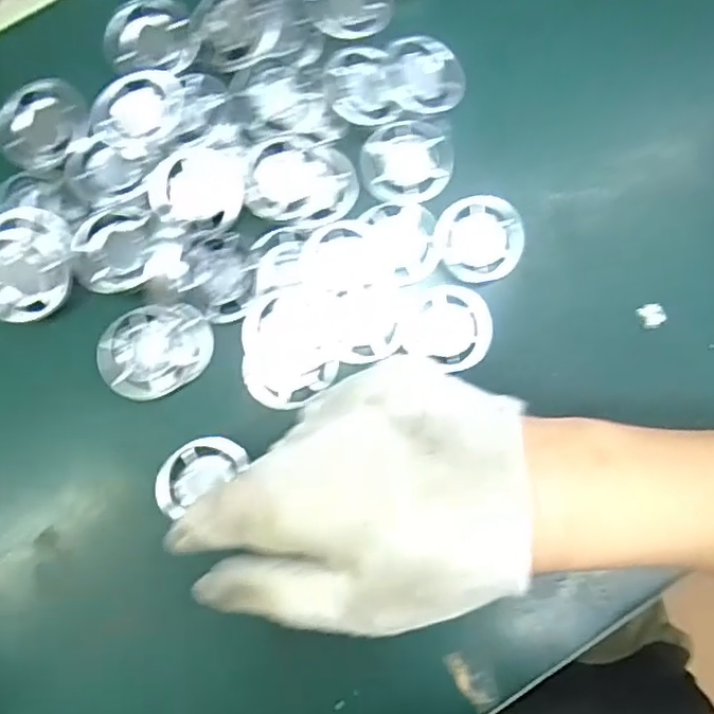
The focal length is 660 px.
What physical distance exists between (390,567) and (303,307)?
0.438 feet

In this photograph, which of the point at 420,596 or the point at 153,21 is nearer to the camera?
the point at 420,596

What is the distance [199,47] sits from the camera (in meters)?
0.312

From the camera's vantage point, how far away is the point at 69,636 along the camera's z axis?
41.1cm

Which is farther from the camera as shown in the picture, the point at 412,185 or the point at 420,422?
the point at 412,185

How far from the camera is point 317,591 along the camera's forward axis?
0.733ft

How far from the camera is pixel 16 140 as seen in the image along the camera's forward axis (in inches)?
12.15

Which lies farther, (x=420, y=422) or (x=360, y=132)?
(x=360, y=132)

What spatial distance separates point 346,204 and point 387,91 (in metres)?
0.058

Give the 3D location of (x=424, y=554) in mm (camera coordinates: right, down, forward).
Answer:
(22, 63, 211)

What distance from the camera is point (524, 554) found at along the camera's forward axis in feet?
0.714

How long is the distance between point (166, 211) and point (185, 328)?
0.182 ft

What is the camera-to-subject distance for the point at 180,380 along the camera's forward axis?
11.87 inches

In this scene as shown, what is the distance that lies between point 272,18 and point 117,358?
17.4 centimetres

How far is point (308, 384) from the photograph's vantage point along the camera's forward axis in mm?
304

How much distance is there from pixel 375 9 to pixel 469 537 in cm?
25.3

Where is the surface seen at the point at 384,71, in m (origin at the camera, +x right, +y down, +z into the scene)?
(0.013, -0.136, 0.314)

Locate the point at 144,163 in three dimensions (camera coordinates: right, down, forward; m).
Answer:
(-0.098, -0.089, 0.304)

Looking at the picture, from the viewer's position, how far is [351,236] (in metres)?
0.303

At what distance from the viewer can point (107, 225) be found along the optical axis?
0.969 ft

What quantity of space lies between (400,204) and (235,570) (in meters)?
0.181
